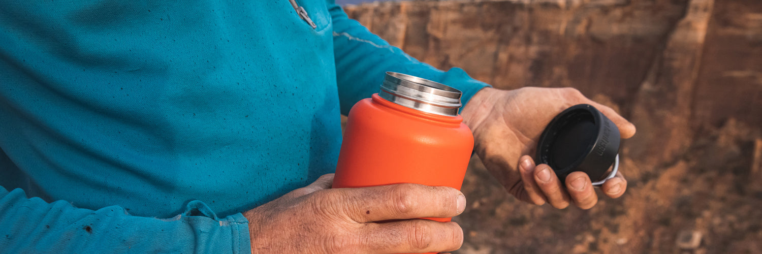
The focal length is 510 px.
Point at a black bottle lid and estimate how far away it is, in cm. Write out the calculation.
Pixel: (580, 144)
Opposite edges: (539, 143), (618, 144)
Size in the image = √((618 − 539)² + (144 − 143)²) = 79 px
Real size ≈ 6.9 cm
Distance = focal length × real size ÷ size in the image = 510 × 6.9 ÷ 79 = 44.5 cm
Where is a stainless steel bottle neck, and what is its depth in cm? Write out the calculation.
Pixel: (420, 94)
Opposite edges: (381, 84), (460, 104)
Size in the image = √((460 − 381)² + (104 − 84)²) = 81 px
Real size ≈ 4.7 cm
Distance = focal length × real size ÷ size in the image = 510 × 4.7 ÷ 81 = 29.6 cm
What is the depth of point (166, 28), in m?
0.30
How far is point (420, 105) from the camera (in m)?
0.29
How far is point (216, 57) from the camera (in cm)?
31.3
